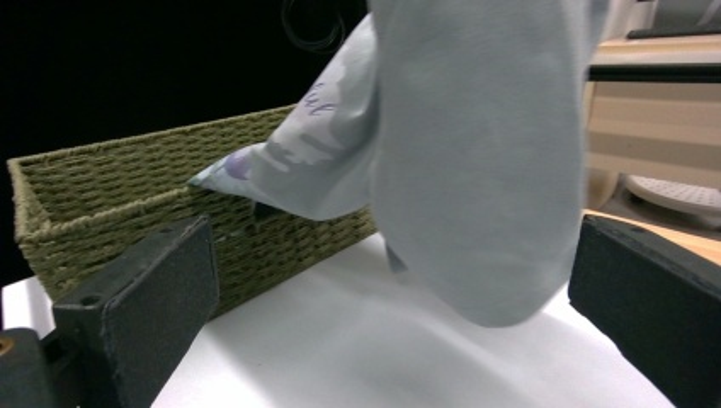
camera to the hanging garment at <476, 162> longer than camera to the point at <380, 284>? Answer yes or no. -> no
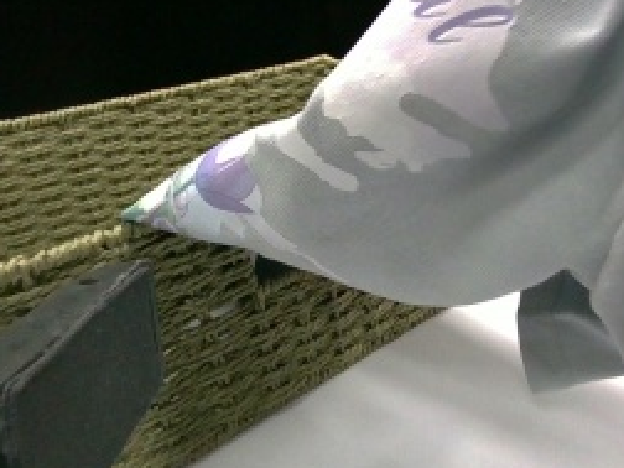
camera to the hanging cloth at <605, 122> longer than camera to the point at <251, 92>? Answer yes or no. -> no
